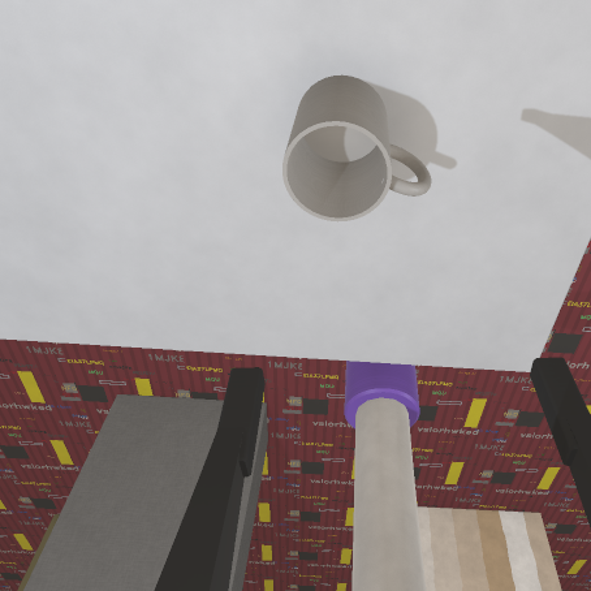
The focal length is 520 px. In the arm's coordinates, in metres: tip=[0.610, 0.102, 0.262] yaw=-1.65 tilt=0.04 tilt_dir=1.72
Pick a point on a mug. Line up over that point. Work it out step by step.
Mug: at (343, 155)
Spot straight below the gripper: (376, 47)
Gap right in the picture ≈ -0.028 m
Gap up in the picture ≈ -0.082 m
Picture right, in the arm's axes = (cos(yaw), sin(yaw)) = (cos(-1.65), sin(-1.65)) = (-0.079, -0.997)
Picture up, in the arm's axes = (-sin(yaw), cos(yaw)) = (0.997, -0.079)
Move = gap right × picture right + gap up × picture up = -0.028 × (-0.079, -0.997) + (-0.082) × (0.997, -0.079) = (-0.080, 0.034) m
Target = tip + move = (0.610, 0.102) + (-0.080, 0.034) = (0.530, 0.136) m
Length of the move = √((-0.080)² + 0.034²) = 0.087 m
Lined up already (within 0.02 m)? 0.087 ≥ 0.02, so no
